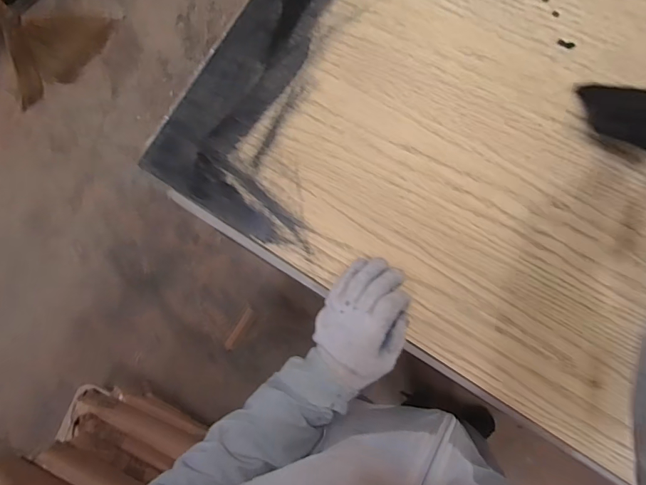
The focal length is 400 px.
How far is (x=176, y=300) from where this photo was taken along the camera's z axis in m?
1.47

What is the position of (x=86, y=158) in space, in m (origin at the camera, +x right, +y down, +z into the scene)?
(-0.957, -0.337, 1.580)

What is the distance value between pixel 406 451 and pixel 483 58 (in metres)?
0.49

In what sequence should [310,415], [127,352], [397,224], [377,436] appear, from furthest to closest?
[127,352]
[397,224]
[310,415]
[377,436]

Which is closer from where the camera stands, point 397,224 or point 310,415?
point 310,415

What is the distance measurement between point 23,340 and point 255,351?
2.682ft

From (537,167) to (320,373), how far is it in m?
0.38

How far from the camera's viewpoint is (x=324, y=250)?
53.4 cm

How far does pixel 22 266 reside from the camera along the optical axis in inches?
54.65

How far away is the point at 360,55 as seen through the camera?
0.57 m

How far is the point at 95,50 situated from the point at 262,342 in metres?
1.30

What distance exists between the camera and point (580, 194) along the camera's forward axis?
531 mm

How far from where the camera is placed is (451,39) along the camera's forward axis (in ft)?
1.86

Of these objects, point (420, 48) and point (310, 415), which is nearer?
point (310, 415)

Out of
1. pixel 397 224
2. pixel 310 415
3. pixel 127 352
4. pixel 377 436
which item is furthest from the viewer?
pixel 127 352

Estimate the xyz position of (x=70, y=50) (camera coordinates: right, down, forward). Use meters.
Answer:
(-0.998, -0.753, 1.556)

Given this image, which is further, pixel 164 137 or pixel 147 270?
pixel 147 270

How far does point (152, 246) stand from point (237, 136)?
1.08 m

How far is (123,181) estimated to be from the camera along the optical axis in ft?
5.00

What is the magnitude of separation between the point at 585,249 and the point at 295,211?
36.2 centimetres

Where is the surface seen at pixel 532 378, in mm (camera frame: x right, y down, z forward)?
(249, 164, 496)

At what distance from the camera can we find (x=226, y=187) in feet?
1.82

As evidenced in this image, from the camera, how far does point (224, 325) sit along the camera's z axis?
143.7 cm
